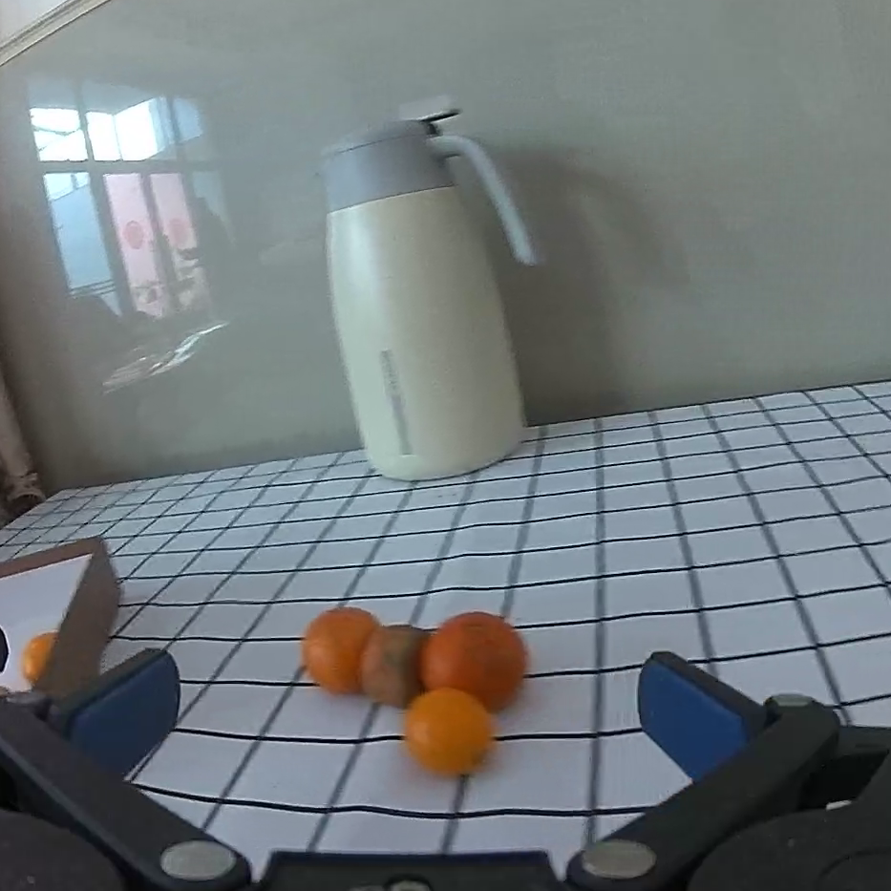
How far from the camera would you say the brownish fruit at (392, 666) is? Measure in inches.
I'd say 11.1 inches.
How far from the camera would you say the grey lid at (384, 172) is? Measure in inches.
I'd say 19.0 inches.
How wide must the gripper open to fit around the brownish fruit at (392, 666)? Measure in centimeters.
About 2.5 centimeters, judging by the image.
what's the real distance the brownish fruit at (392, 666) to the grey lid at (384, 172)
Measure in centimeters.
Best guess: 36.2 centimeters.
